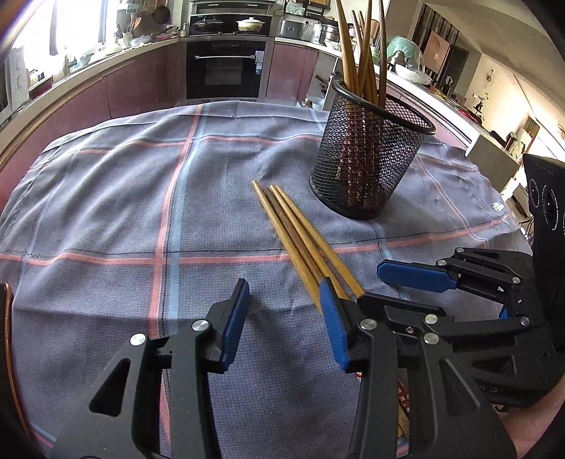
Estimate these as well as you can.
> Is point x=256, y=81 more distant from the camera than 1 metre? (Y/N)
Y.
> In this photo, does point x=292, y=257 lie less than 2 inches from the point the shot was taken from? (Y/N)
N.
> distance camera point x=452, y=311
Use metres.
Roughly 0.135 metres.
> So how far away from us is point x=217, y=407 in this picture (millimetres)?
Roughly 80 millimetres.
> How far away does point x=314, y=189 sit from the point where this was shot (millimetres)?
Roughly 192 millimetres.
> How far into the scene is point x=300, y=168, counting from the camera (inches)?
Roughly 8.2 inches.
